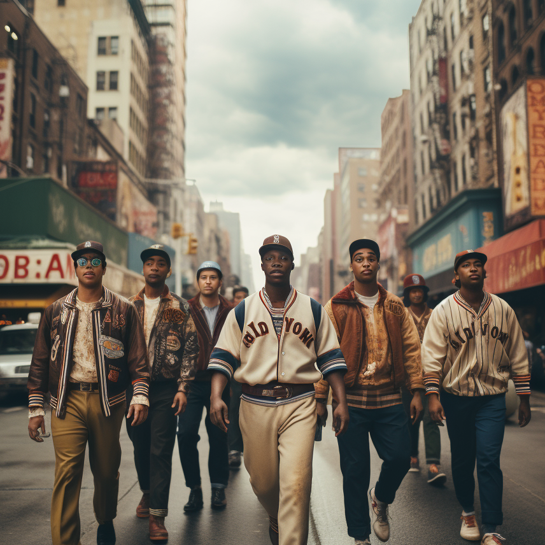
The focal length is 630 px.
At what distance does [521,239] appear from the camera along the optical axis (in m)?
21.0

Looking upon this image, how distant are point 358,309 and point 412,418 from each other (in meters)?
0.88

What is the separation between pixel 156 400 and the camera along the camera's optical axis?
5.08 meters

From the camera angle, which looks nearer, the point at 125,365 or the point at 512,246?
the point at 125,365

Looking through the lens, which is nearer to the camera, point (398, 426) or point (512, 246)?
point (398, 426)

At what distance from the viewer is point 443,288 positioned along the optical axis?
3287cm

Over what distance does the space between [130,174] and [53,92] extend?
18.0m

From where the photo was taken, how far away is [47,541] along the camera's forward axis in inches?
189

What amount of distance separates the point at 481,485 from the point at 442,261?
103ft

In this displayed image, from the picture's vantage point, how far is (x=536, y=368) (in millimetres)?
17547

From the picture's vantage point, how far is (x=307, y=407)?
384 cm

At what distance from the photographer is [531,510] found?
5.53m

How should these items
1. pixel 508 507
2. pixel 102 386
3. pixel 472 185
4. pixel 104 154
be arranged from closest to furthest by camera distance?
pixel 102 386, pixel 508 507, pixel 472 185, pixel 104 154

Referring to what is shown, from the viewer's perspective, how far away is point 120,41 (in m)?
55.4

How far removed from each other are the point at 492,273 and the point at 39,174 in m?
23.2

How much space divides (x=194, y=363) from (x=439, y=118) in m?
35.2

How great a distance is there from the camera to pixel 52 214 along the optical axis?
27567 millimetres

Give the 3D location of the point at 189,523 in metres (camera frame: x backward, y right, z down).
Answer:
(-5.24, -0.69, 2.10)

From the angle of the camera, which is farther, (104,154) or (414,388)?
(104,154)

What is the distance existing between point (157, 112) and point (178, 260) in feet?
117

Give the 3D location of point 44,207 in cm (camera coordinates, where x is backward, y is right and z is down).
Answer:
(-2692, -964, -275)

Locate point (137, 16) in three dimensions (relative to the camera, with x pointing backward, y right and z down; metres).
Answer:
(-58.54, -12.28, -23.36)

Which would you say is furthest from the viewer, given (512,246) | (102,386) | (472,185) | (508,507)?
(472,185)
